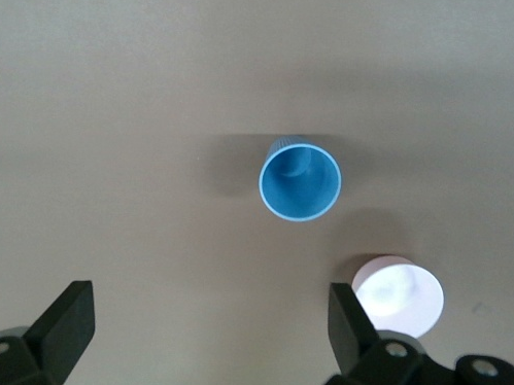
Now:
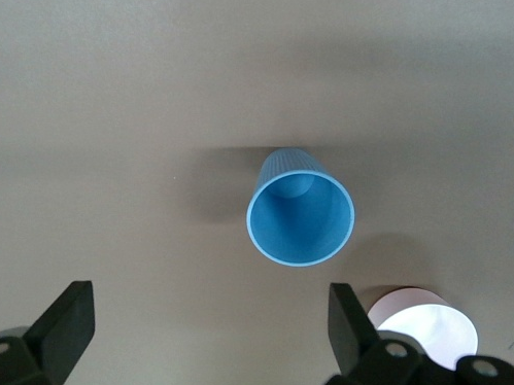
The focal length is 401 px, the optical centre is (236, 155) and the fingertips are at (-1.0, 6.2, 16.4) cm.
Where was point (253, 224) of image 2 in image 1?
[263, 185]
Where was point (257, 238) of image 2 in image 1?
[265, 195]
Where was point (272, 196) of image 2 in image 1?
[277, 173]
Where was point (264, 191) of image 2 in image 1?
[272, 162]
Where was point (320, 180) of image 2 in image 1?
[317, 155]
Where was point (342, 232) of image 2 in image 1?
[331, 194]
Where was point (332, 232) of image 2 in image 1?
[324, 194]
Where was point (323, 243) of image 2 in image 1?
[317, 203]
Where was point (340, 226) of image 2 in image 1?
[330, 191]
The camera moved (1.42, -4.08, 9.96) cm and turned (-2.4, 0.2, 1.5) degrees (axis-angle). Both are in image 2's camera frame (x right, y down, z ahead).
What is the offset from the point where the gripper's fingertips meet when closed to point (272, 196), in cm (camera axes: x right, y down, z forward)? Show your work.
In image 1: (277, 173)
Lens distortion: small
Without the rotation = (277, 173) rotated by (2.4, -0.2, -1.5) degrees = (276, 155)
Shift in y = 155 − 196 = -41 px
Pixels from centre = 155 − 155 = 0 px
Depth = (focal length × move down − pixels from centre × move ahead) / shift = (401 × (-4.08) − 0 × 9.96) / (-41) = (-1636.08 − 0) / (-41) = -1636.08 / (-41) = 39.9 cm
Right of the camera = (x − centre x) × depth / focal length = (272 − 236) × 39.9 / 401 = 3.6 cm
Down from the camera = (y − centre y) × depth / focal length = (196 − 155) × 39.9 / 401 = 4.1 cm
Offset = (right, down, depth) − fingertips = (3.6, 4.1, 39.9) − (-1.0, 6.2, 16.4) = (4.6, -2.1, 23.5) cm
Would the fingertips close on that exact spot? no
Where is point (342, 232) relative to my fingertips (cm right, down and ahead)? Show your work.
In image 1: (331, 194)
Lens distortion: small
Without the rotation = (331, 194) rotated by (2.4, -0.2, -1.5) degrees = (330, 175)
Shift in y = 175 − 232 = -57 px
Pixels from centre = 175 − 155 = 20 px
Depth = (focal length × move down − pixels from centre × move ahead) / shift = (401 × (-4.08) − 20 × 9.96) / (-57) = (-1636.08 − 199.2) / (-57) = -1835.28 / (-57) = 32.2 cm
Right of the camera = (x − centre x) × depth / focal length = (342 − 236) × 32.2 / 401 = 8.5 cm
Down from the camera = (y − centre y) × depth / focal length = (232 − 155) × 32.2 / 401 = 6.2 cm
Offset = (right, down, depth) − fingertips = (8.5, 6.2, 32.2) − (-1.0, 6.2, 16.4) = (9.5, 0.0, 15.8) cm
Would the fingertips close on that exact spot? no
